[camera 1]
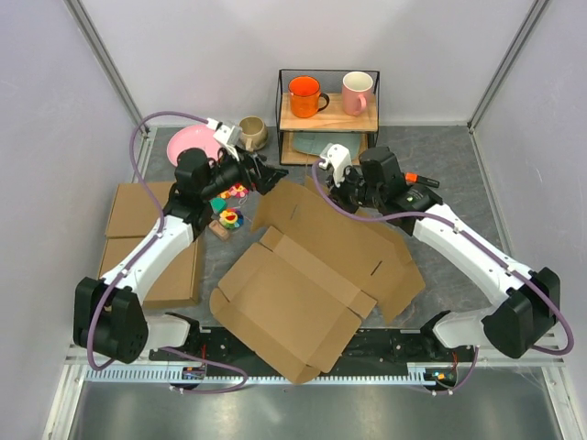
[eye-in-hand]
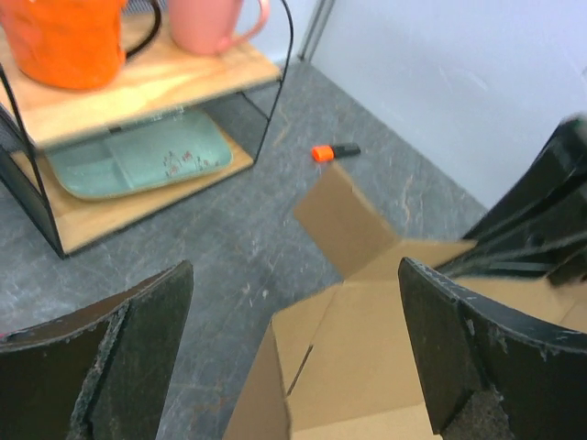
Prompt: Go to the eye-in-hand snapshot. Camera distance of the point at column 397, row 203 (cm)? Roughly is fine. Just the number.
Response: 64

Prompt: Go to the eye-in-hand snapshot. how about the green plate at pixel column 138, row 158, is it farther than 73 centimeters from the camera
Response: No

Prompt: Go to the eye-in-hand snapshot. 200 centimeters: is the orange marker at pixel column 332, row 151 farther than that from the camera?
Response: No

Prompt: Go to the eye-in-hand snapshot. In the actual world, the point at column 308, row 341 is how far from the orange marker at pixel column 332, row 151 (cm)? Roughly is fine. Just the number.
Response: 45

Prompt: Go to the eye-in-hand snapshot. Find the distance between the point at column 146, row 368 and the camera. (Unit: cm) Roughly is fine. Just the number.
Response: 10

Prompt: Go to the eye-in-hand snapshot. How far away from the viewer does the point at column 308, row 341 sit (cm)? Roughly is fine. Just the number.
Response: 24

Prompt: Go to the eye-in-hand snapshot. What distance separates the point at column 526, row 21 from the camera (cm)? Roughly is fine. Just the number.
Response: 58

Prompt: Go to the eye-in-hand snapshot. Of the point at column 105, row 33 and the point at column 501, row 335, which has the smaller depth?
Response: point at column 501, row 335

